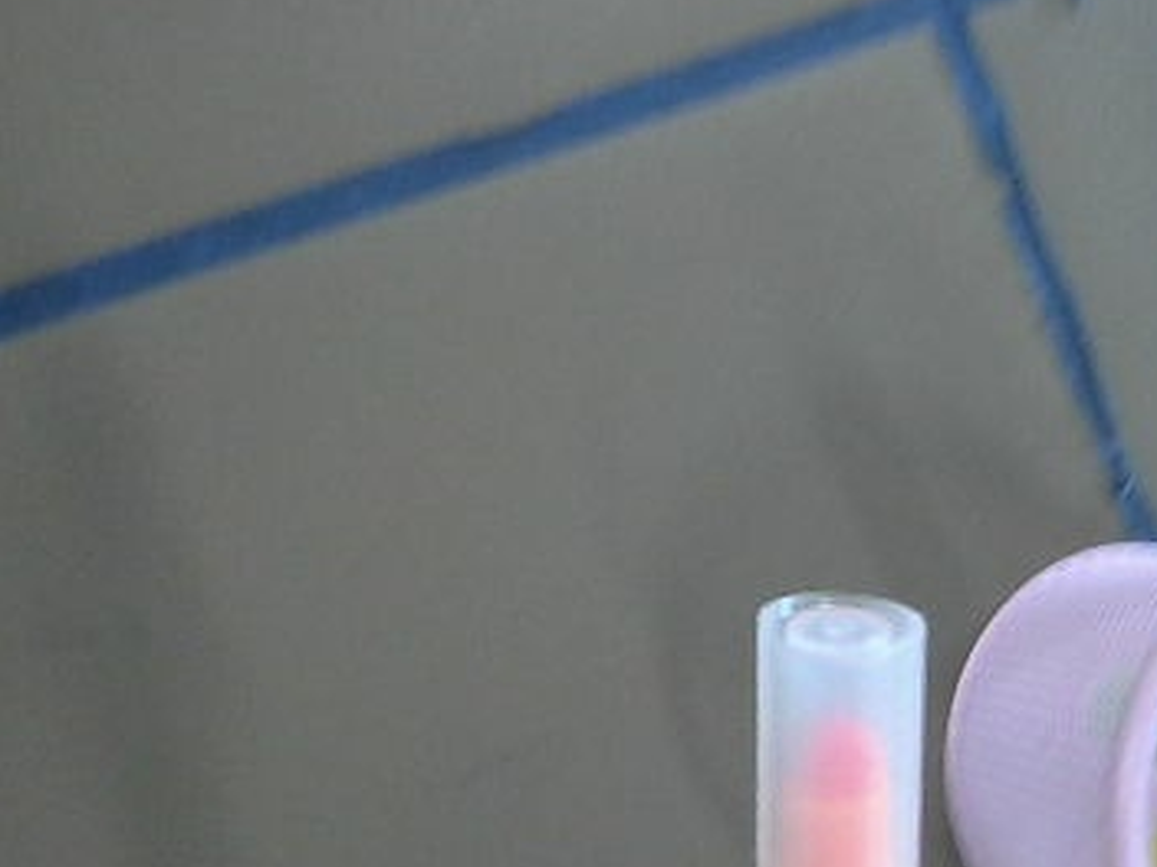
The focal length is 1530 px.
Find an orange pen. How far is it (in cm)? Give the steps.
Position in the image: (843, 658)
Opposite edges: (760, 821), (918, 824)
Apparent span = sqrt((918 - 760)^2 + (824 - 821)^2) = 158 px
Actual span ≈ 1.4 cm
Depth = focal length * actual span / apparent span = 1530 * 1.4 / 158 = 13.6 cm
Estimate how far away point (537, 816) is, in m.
0.298
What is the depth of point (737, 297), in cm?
32.4
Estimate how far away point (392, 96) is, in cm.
32.1
